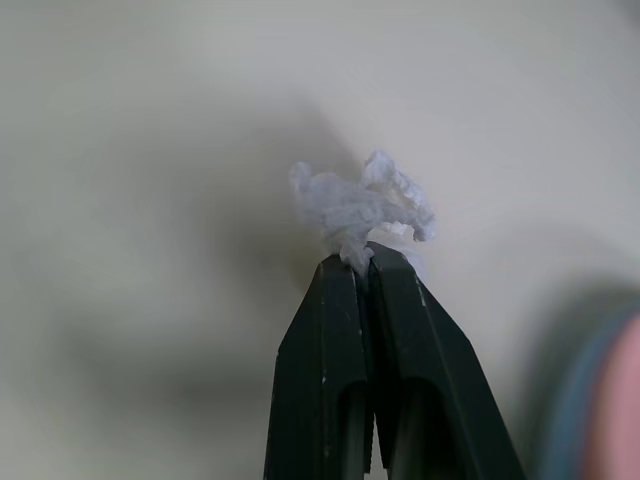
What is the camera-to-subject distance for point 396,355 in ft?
0.20

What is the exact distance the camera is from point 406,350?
0.06 m

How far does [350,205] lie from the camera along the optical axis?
9.3 centimetres

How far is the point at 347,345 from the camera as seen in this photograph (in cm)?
6.1

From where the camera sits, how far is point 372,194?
3.81 inches

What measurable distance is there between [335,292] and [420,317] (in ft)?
0.05

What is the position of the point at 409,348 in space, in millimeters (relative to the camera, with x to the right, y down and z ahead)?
(14, 17, 60)

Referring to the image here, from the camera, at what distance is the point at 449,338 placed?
63 millimetres

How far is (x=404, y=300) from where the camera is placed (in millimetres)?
67

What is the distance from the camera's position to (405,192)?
0.12m

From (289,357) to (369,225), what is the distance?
4.1cm

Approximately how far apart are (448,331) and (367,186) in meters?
0.06

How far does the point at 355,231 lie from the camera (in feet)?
0.29

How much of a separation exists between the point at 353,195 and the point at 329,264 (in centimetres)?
2.3

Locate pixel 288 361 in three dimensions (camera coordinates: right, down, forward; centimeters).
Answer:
(-0.4, 1.9, 6.1)

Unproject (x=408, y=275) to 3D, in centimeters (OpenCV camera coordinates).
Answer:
(1.7, 0.7, 7.2)
